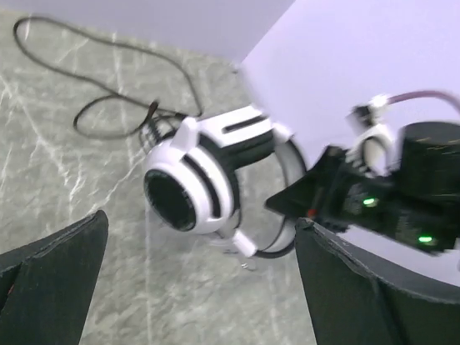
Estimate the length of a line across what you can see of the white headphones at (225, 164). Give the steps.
Physical size ~ 12.0 cm
Endpoints: (214, 234), (235, 110)
Size in the image = sqrt((235 - 214)**2 + (234 - 110)**2) = 126 px
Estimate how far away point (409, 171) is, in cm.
28.2
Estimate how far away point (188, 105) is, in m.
0.666
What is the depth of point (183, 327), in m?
0.422
